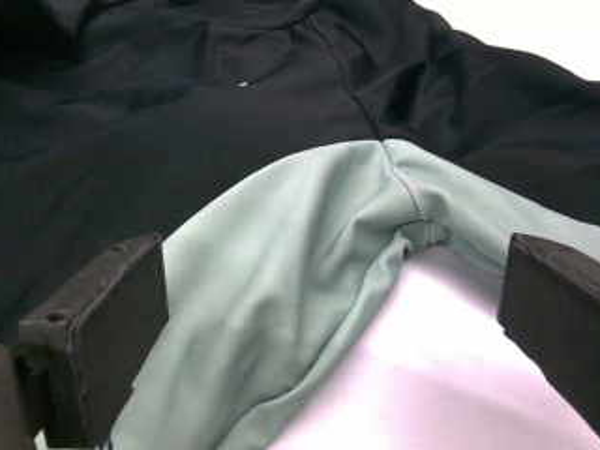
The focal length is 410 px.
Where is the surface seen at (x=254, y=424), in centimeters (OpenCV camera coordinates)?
(-1.2, 5.3, 10.7)

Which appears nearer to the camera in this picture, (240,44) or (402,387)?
(402,387)

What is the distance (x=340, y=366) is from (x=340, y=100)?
4.22 inches

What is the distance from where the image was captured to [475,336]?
123mm

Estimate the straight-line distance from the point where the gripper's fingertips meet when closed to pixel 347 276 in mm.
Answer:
20

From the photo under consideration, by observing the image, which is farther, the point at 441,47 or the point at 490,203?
the point at 441,47

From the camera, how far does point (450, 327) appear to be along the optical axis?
0.125 metres

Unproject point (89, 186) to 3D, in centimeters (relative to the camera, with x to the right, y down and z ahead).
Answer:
(-7.4, -1.4, 14.1)

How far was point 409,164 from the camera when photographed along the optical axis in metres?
0.139

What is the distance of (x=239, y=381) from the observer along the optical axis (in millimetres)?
104

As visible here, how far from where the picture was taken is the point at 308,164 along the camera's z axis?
12.9 centimetres

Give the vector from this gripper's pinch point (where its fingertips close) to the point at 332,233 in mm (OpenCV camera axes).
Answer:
(3, -4, 15)

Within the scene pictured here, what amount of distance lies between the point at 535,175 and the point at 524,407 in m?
0.079

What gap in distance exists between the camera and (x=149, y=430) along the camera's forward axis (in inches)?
3.27

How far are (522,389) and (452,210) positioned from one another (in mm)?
53

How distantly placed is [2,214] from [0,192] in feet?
0.037

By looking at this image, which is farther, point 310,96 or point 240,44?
point 240,44

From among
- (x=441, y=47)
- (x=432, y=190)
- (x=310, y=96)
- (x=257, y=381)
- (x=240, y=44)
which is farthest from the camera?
(x=240, y=44)

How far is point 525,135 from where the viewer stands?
0.511ft

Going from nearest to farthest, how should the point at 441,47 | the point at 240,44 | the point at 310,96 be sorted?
the point at 310,96, the point at 441,47, the point at 240,44

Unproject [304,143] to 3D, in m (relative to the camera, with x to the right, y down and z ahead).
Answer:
(0.002, -0.028, 0.140)

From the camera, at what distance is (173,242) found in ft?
0.371

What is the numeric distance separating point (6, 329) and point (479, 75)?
18.7cm

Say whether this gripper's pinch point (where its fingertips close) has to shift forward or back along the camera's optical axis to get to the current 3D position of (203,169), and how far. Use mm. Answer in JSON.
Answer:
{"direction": "forward", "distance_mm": 23}

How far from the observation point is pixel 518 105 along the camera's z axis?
0.159 m

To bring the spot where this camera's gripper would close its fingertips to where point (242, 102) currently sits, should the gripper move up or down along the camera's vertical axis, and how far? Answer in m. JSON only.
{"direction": "up", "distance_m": 0.053}

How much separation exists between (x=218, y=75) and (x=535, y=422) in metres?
0.193
